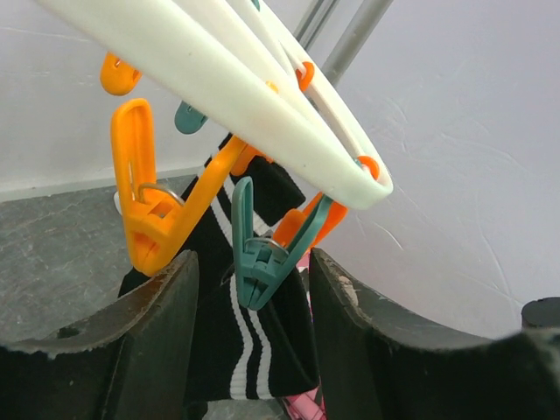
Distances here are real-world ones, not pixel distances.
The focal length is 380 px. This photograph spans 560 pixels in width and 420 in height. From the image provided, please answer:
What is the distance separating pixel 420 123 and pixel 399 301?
1.000 ft

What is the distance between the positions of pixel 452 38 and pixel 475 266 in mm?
339

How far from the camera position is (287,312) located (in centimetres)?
17.4

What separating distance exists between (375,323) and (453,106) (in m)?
0.572

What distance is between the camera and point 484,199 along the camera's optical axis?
56.9 cm

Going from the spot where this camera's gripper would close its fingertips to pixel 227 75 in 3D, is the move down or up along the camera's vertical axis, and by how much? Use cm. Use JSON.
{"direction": "up", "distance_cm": 4.5}

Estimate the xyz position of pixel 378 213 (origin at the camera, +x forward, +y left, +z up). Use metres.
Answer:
(0.671, -0.170, -0.007)

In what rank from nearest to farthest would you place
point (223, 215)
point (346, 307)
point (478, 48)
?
point (346, 307) < point (223, 215) < point (478, 48)

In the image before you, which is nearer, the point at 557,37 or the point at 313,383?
the point at 313,383

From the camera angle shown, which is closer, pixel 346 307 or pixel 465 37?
pixel 346 307

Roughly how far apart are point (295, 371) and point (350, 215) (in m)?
0.558

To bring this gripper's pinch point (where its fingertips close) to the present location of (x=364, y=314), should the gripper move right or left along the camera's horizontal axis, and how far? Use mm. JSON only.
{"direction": "right", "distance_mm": 29}

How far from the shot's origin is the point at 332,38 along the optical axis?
2.170 ft

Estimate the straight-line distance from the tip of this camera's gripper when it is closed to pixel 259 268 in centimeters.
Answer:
0.5

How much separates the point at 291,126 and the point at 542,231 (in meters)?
0.571

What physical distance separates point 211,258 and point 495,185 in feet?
1.587

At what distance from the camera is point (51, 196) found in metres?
0.544

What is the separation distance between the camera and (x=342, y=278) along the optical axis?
111mm

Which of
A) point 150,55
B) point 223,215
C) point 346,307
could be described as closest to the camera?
point 150,55

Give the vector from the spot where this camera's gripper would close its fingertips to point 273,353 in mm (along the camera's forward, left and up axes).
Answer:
(23, -8, -47)

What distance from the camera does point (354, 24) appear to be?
1.042 feet

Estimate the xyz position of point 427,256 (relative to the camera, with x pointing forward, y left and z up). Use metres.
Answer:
(0.634, -0.241, -0.077)

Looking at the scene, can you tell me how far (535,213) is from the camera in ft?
1.753

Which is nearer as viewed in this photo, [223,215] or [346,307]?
[346,307]

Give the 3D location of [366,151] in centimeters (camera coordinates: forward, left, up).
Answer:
(17.2, -3.8, 2.6)

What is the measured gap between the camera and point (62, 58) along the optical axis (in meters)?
0.442

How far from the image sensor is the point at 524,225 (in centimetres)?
54.5
